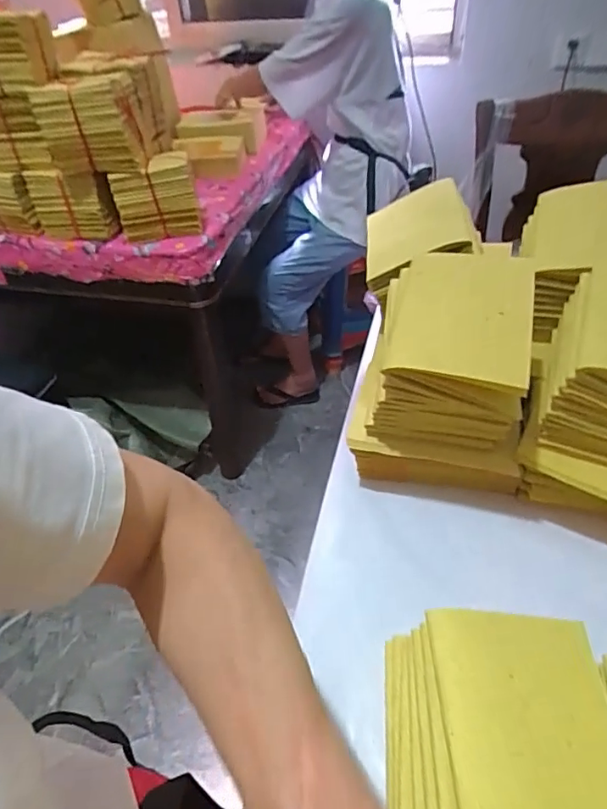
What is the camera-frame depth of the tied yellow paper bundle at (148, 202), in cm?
111.9
